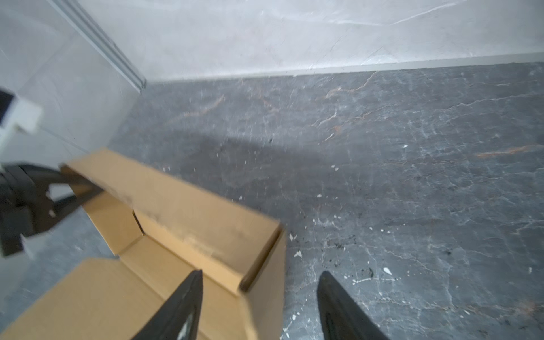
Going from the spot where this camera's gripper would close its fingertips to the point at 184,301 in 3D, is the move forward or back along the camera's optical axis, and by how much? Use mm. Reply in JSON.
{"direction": "back", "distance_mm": 21}

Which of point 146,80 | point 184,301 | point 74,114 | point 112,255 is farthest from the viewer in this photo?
point 146,80

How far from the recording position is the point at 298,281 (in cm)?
26.5

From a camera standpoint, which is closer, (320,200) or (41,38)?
(320,200)

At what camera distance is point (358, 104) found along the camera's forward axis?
35.4 cm

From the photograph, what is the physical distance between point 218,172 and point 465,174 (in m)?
0.386

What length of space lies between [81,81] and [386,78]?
0.789 metres

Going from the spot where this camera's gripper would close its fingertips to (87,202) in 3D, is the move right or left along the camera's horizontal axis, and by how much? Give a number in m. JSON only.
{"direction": "left", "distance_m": 0.233}

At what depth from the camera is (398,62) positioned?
0.371 metres

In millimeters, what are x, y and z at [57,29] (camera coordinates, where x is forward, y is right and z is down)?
(499, -530, -350)

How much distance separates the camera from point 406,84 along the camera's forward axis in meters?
0.342

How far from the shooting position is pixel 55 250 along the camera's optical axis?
444 millimetres

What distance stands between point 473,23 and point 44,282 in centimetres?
93.0

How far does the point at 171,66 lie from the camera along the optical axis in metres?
0.589

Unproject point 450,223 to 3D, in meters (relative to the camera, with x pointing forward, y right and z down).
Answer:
(0.240, 0.241, 0.062)

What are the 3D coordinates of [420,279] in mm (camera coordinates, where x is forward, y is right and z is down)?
(227, 192, 121)

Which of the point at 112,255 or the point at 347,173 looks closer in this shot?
the point at 347,173

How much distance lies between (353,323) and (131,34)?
0.736 metres

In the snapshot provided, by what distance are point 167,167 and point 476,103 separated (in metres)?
0.574

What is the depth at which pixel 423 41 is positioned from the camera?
34.2 centimetres

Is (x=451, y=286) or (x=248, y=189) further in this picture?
(x=248, y=189)

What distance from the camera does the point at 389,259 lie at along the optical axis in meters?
0.244

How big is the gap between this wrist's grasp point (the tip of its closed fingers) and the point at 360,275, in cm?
21.4

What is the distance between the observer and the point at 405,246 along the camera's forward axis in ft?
0.803

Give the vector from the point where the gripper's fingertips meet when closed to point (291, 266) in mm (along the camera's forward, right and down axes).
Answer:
(181, 46, 79)

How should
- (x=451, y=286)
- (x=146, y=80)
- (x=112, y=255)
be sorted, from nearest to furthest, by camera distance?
1. (x=451, y=286)
2. (x=112, y=255)
3. (x=146, y=80)

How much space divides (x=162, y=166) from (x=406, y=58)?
1.819 ft
